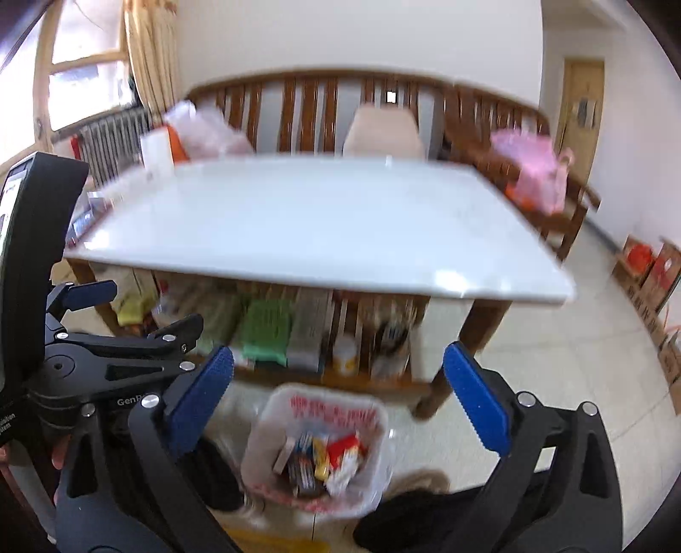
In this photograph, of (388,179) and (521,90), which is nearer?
(388,179)

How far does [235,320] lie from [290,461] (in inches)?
13.98

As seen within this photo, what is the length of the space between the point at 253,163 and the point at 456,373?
622 millimetres

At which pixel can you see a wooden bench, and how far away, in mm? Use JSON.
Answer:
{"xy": [368, 91], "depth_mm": 1225}

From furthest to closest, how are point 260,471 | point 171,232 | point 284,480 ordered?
point 284,480 → point 260,471 → point 171,232

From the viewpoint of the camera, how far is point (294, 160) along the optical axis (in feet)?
1.904

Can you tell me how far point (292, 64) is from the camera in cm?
116.5

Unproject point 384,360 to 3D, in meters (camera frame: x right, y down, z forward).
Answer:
(0.087, 0.171, 0.492)

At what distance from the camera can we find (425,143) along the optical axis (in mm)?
1372

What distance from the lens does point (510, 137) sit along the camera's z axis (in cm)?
91.6

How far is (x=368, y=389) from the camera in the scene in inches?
20.30

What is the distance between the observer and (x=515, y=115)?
115.3 cm

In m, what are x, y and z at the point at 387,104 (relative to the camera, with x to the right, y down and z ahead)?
(0.264, -0.969, 1.256)

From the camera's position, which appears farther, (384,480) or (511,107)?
(511,107)

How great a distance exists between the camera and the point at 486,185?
50.3 centimetres

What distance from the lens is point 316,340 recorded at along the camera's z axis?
52.9cm

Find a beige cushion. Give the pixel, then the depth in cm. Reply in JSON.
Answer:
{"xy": [385, 132], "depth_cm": 116.2}

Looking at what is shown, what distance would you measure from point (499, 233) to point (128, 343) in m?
0.417

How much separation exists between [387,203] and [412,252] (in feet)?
0.427
